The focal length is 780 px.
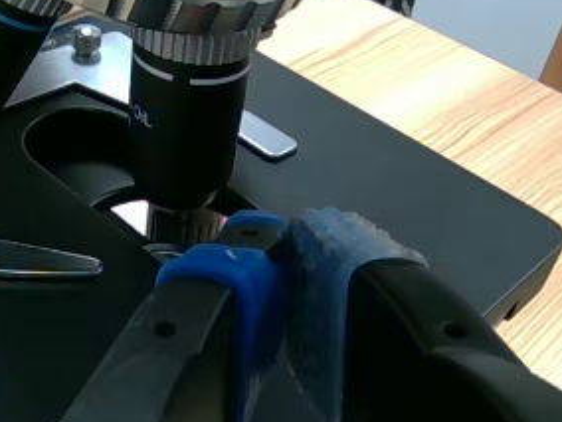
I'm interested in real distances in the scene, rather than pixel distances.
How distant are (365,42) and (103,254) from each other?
0.56m

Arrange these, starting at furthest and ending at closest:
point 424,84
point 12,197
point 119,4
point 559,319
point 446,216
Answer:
point 424,84, point 559,319, point 446,216, point 12,197, point 119,4

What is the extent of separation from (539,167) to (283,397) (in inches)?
18.66

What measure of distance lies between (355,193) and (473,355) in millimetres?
94

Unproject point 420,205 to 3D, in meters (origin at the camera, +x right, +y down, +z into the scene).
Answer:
(0.031, -0.001, 0.179)

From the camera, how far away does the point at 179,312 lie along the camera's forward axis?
97 millimetres

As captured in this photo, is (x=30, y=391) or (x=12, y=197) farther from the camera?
(x=12, y=197)

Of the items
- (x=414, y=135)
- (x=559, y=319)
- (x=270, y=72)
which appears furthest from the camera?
(x=414, y=135)

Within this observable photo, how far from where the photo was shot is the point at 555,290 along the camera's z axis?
0.46m

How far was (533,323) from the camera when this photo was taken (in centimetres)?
43.5

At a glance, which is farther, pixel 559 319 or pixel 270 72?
pixel 559 319

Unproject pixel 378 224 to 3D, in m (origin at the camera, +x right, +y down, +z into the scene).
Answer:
(0.021, 0.003, 0.172)

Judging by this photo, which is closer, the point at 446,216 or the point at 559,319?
the point at 446,216

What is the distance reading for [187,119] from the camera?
0.14m

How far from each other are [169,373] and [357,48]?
0.61 meters

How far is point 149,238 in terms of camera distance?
16.0cm

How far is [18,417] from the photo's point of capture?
4.62 inches

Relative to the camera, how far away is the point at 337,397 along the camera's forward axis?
0.377 ft

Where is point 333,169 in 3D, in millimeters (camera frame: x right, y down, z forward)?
(12, -10, 185)

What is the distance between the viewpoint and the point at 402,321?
9.7cm

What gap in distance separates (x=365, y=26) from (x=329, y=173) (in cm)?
54.3

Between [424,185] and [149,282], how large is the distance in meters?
0.07

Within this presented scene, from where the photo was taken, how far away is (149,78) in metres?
0.14
